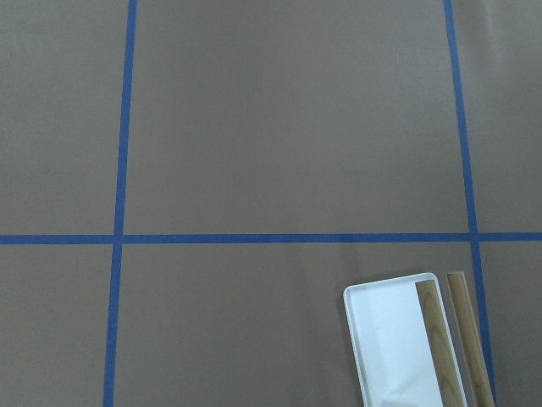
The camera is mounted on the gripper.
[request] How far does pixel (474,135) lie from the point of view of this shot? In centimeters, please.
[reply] About 47.7 cm
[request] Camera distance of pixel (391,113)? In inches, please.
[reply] About 18.7 in
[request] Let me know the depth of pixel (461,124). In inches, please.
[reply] About 18.8 in
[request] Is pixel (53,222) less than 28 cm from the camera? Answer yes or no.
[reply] No
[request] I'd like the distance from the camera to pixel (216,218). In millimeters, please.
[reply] About 439 mm
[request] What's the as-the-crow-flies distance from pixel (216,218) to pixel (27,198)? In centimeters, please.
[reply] About 20.7 cm
